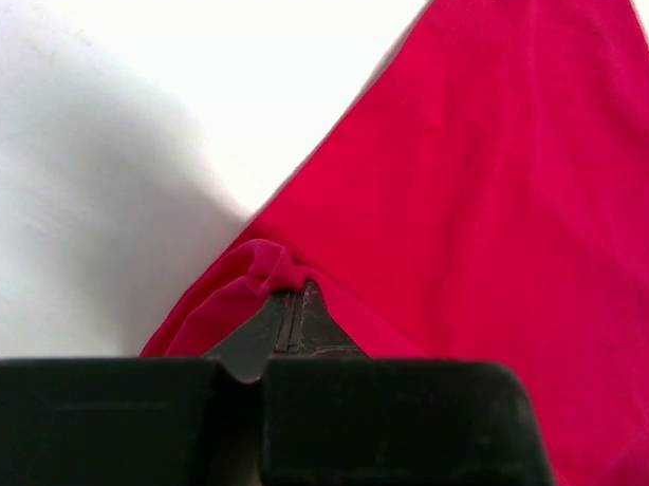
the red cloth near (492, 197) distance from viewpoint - 22.7 cm.
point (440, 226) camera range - 22.6 cm.
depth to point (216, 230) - 19.1 cm.
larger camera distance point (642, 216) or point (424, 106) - Point (642, 216).
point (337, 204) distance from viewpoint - 20.6 cm.
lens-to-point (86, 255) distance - 17.8 cm.
